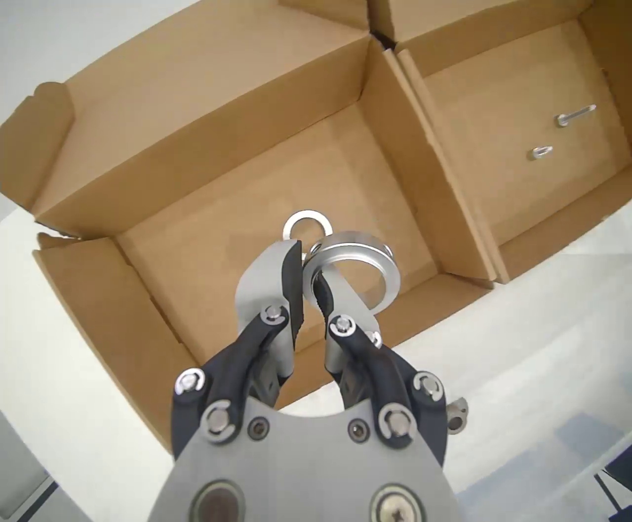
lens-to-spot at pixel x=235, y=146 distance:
21.2 centimetres
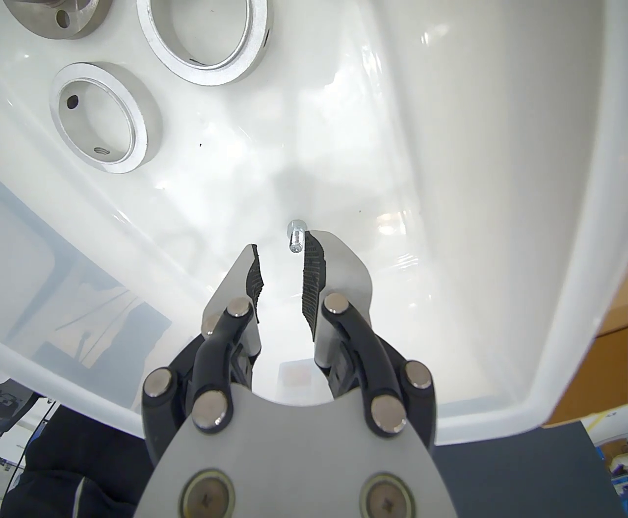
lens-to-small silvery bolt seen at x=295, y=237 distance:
14.9 centimetres
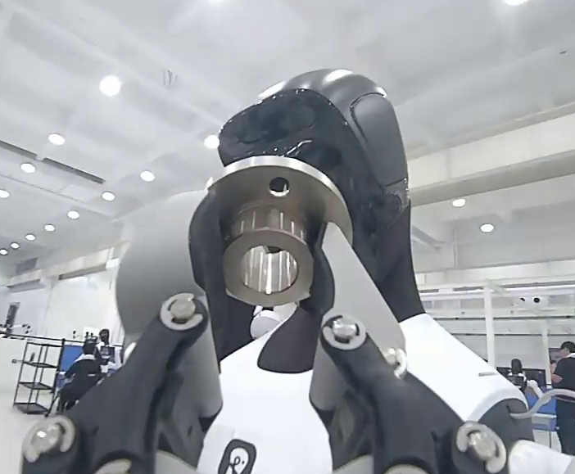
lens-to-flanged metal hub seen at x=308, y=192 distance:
12.9 centimetres
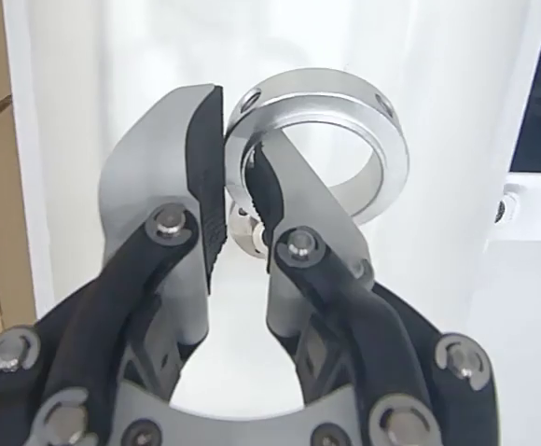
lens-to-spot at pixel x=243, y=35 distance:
23.7 centimetres
